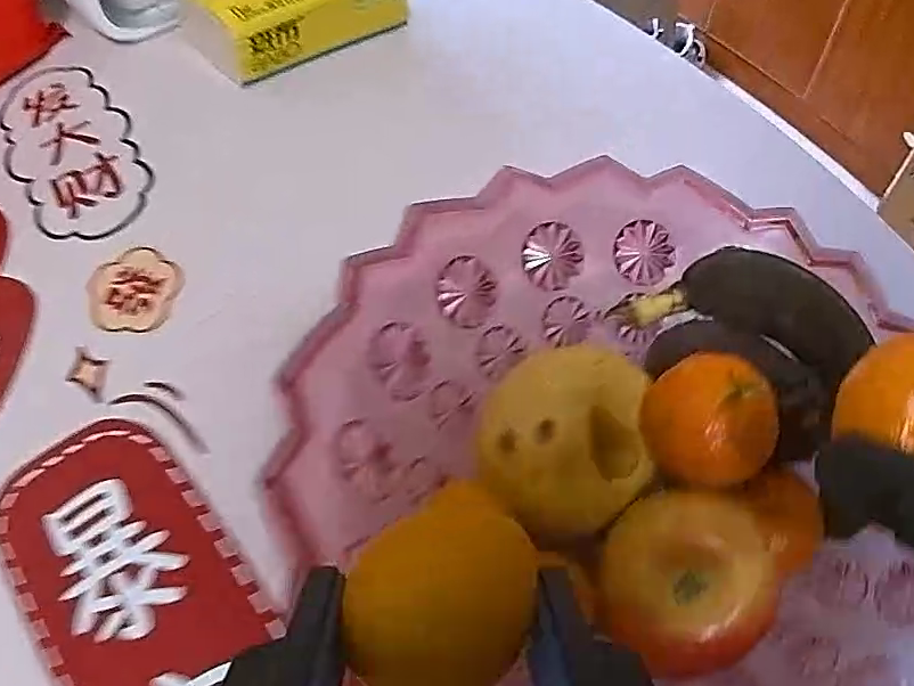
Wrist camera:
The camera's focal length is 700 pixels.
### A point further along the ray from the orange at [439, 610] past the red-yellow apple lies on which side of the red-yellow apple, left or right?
right

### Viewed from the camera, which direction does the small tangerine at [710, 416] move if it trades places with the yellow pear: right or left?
left

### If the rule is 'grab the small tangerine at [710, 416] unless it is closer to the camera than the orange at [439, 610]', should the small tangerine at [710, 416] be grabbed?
yes

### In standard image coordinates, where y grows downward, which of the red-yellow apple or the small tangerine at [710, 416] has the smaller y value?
the small tangerine

